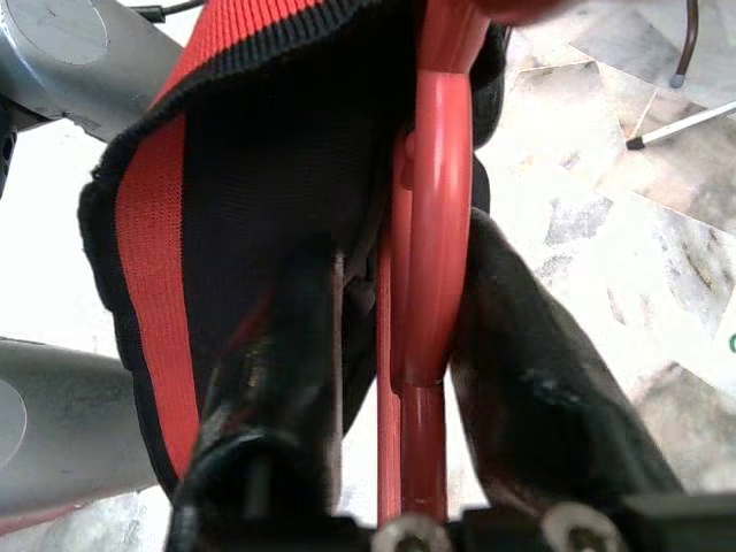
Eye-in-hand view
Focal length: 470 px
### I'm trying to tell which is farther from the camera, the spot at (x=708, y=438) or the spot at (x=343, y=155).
spot at (x=708, y=438)

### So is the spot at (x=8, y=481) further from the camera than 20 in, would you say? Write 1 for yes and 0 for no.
0

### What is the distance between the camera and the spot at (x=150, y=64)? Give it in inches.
10.1

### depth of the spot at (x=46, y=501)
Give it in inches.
10.9

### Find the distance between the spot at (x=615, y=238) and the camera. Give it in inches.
39.9

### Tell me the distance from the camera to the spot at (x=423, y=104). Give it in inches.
2.5

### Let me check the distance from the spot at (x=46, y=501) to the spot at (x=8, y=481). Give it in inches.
1.2

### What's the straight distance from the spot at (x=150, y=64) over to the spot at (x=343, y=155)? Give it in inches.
8.4

